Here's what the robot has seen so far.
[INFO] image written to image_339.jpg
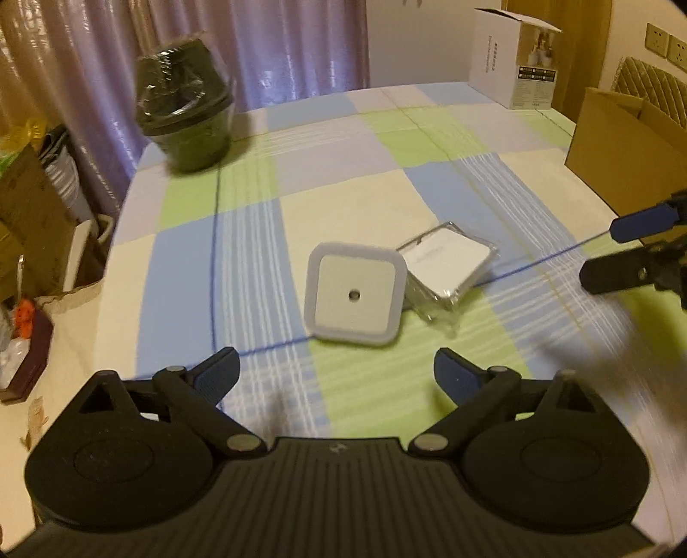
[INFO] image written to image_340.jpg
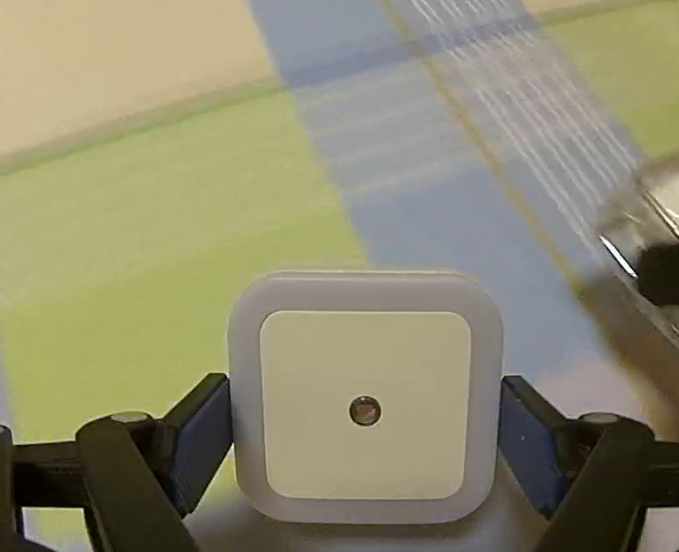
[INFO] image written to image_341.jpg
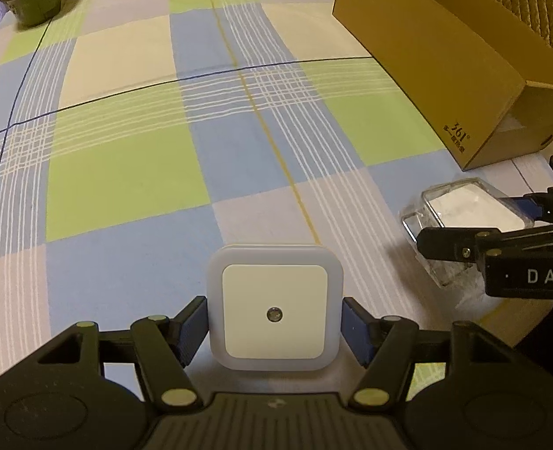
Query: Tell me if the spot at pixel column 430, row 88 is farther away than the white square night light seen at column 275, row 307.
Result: Yes.
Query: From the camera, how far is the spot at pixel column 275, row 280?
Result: 0.145 m.
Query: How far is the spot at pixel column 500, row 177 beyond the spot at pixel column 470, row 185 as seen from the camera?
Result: 0.124 m.
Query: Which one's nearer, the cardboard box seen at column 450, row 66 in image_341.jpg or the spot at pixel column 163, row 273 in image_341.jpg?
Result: The spot at pixel column 163, row 273 in image_341.jpg.
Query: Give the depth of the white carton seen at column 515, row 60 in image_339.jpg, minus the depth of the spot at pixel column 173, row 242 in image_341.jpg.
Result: 0.158 m.
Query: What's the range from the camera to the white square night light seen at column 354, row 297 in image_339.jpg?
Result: 0.210 m.
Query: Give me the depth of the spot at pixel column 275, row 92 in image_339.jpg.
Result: 1.247 m.
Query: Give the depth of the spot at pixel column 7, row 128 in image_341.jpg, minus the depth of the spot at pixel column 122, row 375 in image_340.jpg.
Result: 0.050 m.
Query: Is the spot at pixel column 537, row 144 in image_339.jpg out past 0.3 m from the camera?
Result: Yes.
